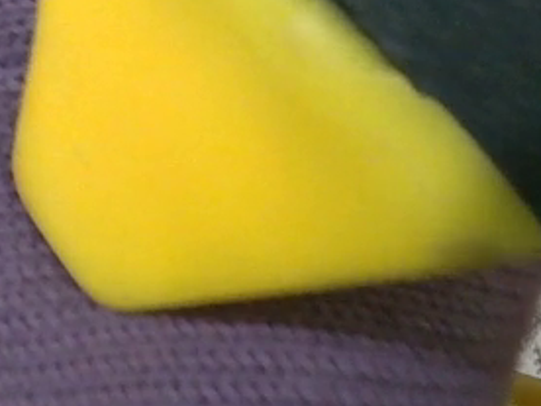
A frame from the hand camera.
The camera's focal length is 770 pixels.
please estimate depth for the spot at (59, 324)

5.8 centimeters.

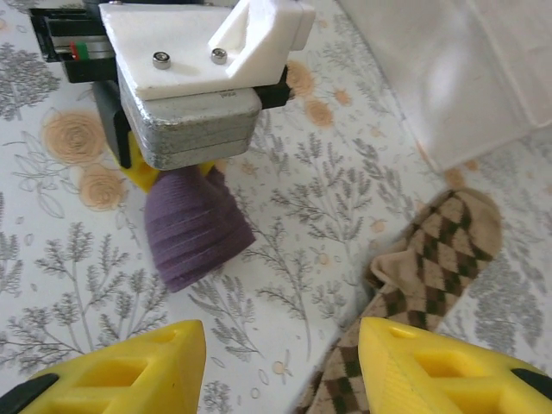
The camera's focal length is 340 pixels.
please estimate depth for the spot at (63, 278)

20.4 centimeters.

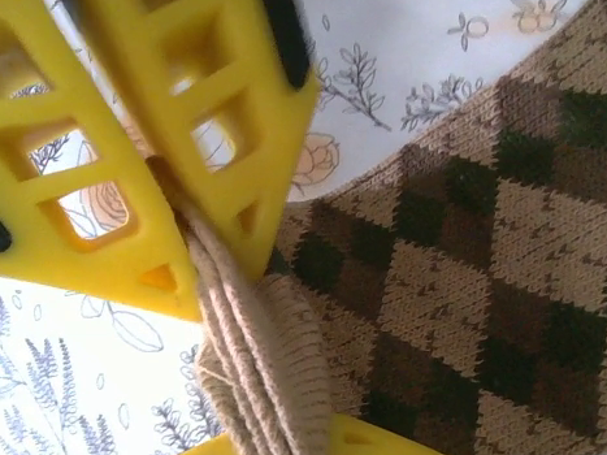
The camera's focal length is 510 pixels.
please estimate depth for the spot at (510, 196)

11.4 centimeters.

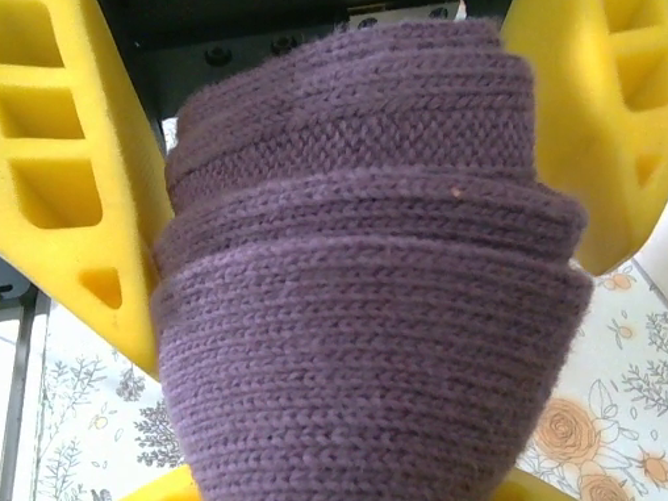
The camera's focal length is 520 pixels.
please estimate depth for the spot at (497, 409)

5.3 centimeters.

